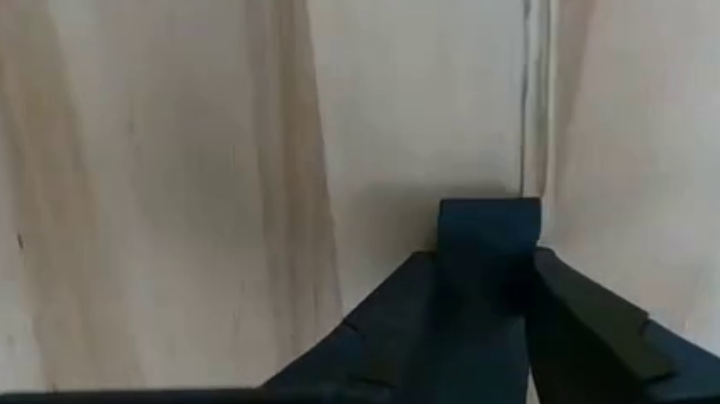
What's the depth of point column 651, row 200 in this frame?
A. 0.23 metres
B. 0.02 metres
C. 0.05 metres
D. 0.10 metres
D.
Give the depth of point column 693, row 131 relative to the camera.
A. 0.07 metres
B. 0.03 metres
C. 0.10 metres
D. 0.05 metres
C.
Relative to the camera, is point column 543, row 338 nearer than point column 349, row 372?
A. Yes
B. No
B.
Farther one, point column 600, row 340 or point column 0, row 88?
A. point column 600, row 340
B. point column 0, row 88
B.
Determine whether point column 267, row 163 is positioned at a distance of less than 0.085 metres from the camera.
A. No
B. Yes
A.
